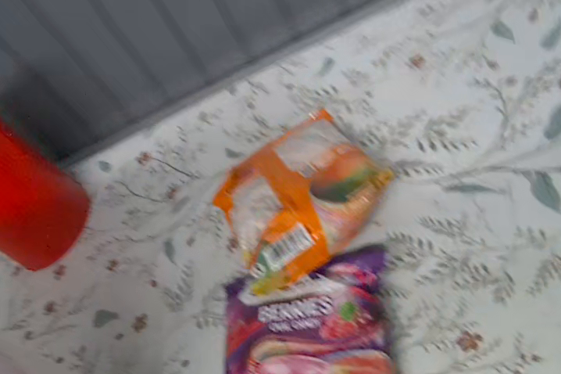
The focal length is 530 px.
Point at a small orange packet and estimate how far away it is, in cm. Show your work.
Position in the image: (300, 195)
Endpoints: (234, 248), (365, 153)
Size in pixels = √((365 - 234)² + (248 - 153)²) = 162 px
Real size ≈ 12.2 cm
Distance from the camera = focal length · real size / size in pixels = 530 · 12.2 / 162 = 39.9 cm
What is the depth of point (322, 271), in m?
0.378
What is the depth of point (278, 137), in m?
0.504
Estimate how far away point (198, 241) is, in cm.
48.8
